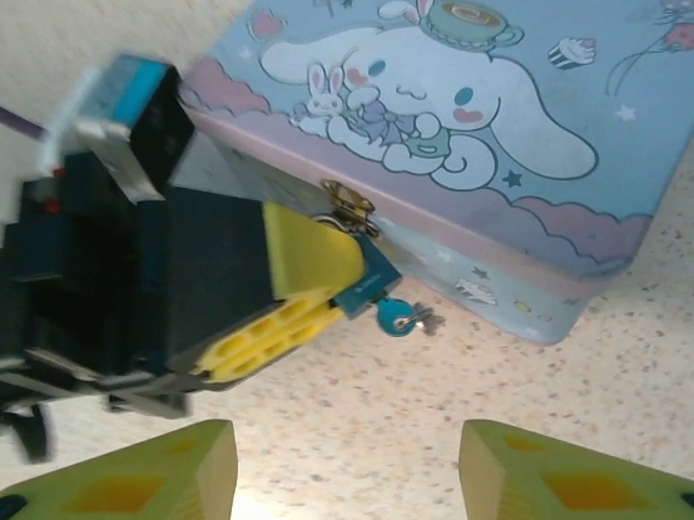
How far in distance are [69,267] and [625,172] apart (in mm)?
156

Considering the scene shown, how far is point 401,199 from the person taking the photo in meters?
0.154

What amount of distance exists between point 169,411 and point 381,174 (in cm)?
11.9

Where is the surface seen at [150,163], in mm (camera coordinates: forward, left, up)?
(190, 77, 38)

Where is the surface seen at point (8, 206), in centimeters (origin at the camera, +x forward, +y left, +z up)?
(36.4, 25.6, 4.1)

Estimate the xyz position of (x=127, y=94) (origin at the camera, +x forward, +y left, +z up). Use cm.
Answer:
(17.9, 8.1, 6.1)

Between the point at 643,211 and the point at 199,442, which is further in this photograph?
the point at 643,211

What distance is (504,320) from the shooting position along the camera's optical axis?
19.1 cm

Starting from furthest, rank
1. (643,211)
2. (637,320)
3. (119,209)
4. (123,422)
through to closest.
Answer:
(123,422), (637,320), (119,209), (643,211)

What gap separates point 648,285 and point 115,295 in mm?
218

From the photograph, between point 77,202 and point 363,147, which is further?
point 363,147

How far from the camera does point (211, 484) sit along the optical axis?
0.078 m

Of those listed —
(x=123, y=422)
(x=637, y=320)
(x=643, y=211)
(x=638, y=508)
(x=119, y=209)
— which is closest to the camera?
(x=638, y=508)

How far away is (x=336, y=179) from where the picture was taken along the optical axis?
167 millimetres

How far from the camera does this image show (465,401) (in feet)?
0.764

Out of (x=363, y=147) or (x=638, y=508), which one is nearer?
(x=638, y=508)

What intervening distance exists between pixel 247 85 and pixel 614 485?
17.4 cm

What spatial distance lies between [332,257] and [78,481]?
109 mm

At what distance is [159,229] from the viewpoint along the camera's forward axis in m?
0.162

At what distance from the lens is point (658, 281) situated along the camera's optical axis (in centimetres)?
21.8

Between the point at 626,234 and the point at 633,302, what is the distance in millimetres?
105

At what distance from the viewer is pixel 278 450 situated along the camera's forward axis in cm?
25.6

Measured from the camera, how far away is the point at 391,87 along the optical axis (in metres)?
0.171
